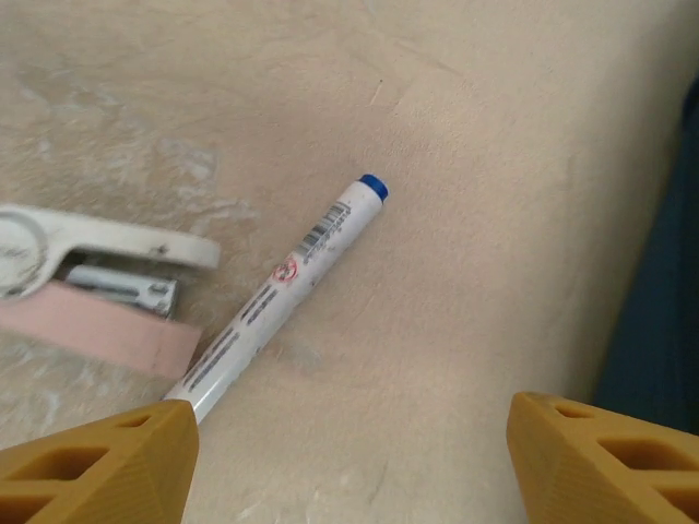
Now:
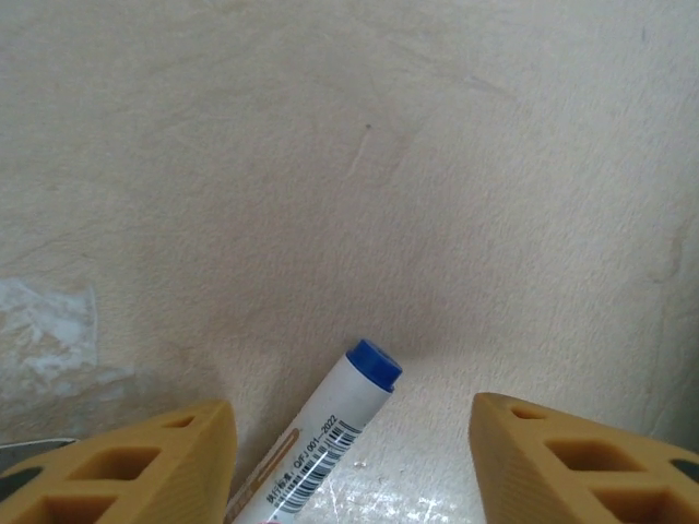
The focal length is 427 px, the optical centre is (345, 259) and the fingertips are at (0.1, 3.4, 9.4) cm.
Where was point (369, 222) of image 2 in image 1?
[382, 132]
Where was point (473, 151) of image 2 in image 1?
[440, 100]
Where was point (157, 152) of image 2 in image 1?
[264, 80]
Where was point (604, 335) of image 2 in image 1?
[531, 219]
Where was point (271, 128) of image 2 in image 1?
[327, 75]
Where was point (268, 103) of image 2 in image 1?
[326, 63]
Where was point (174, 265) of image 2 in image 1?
[267, 142]
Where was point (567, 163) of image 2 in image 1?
[496, 113]
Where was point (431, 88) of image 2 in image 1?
[416, 66]
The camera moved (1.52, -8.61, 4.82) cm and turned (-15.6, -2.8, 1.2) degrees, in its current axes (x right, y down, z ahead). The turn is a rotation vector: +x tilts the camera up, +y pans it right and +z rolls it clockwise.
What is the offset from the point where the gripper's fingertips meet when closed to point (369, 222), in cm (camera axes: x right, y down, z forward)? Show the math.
In image 1: (382, 132)
Lens distortion: small
Corrected for the turn = (382, 132) rotated by (15.6, 2.8, -1.2) degrees = (405, -12)
Disparity in y = -12 - 222 = -234 px
Pixels from centre = -12 - 259 = -271 px
Depth = (focal length × move down - pixels from centre × move ahead) / disparity = (427 × (-8.61) - (-271) × 4.82) / (-234) = (-3676.47 - (-1306.22)) / (-234) = -2370.25 / (-234) = 10.1 cm
Right of the camera = (x - centre x) × depth / focal length = (369 - 345) × 10.1 / 427 = 0.6 cm
Down from the camera = (y - centre y) × depth / focal length = (222 - 259) × 10.1 / 427 = -0.9 cm
From the fingertips = (right, down, depth) - fingertips = (0.6, -0.9, 10.1) - (0.1, 3.4, 9.4) = (0.5, -4.3, 0.7) cm
Between the fingers? no
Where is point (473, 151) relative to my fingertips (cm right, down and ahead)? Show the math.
In image 1: (440, 100)
Lens distortion: small
Corrected for the turn = (440, 100) rotated by (15.6, 2.8, -1.2) degrees = (474, -58)
Disparity in y = -58 - 151 = -209 px
Pixels from centre = -58 - 259 = -317 px
Depth = (focal length × move down - pixels from centre × move ahead) / disparity = (427 × (-8.61) - (-317) × 4.82) / (-209) = (-3676.47 - (-1527.94)) / (-209) = -2148.53 / (-209) = 10.3 cm
Right of the camera = (x - centre x) × depth / focal length = (473 - 345) × 10.3 / 427 = 3.1 cm
Down from the camera = (y - centre y) × depth / focal length = (151 - 259) × 10.3 / 427 = -2.6 cm
From the fingertips = (right, down, depth) - fingertips = (3.1, -2.6, 10.3) - (0.1, 3.4, 9.4) = (3.0, -6.0, 0.9) cm
Between the fingers? no
